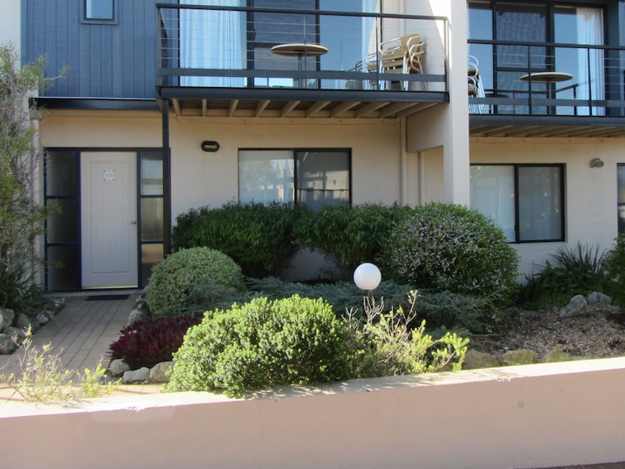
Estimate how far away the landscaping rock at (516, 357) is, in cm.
556.6
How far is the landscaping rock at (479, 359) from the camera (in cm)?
530.1
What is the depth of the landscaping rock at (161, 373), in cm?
508.6
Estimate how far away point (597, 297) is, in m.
9.562
